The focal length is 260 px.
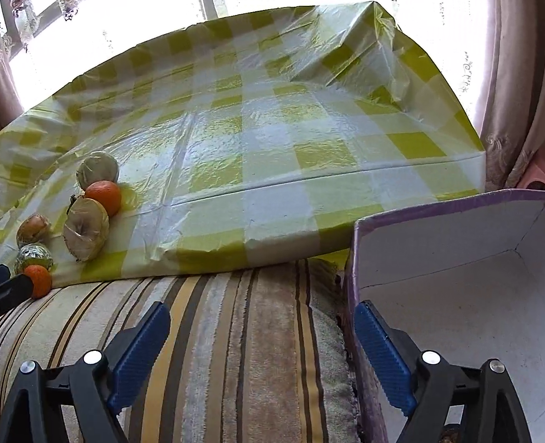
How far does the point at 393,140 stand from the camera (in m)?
0.26

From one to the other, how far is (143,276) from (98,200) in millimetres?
104

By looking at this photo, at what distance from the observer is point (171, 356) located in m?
0.13

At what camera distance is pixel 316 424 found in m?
0.10

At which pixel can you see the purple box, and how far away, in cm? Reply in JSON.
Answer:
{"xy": [469, 294], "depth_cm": 23.0}

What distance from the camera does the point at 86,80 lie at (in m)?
0.52

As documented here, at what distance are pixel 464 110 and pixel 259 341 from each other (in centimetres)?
34.7

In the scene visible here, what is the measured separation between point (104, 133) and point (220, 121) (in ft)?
1.13

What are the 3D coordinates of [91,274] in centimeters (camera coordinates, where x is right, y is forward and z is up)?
(-17.2, 19.7, -4.8)

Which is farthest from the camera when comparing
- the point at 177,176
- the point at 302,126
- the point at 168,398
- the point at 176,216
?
the point at 302,126

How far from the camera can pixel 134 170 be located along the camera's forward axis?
0.31 metres

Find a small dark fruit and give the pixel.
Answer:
(448,442)

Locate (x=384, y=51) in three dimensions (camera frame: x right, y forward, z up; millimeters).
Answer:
(168, 295, 255)

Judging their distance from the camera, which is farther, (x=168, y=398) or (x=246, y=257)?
(x=246, y=257)

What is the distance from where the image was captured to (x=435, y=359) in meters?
0.06

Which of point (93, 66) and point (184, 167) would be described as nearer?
point (184, 167)

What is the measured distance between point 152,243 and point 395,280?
0.26 metres

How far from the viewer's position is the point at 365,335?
95 millimetres

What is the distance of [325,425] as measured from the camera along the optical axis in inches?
4.15
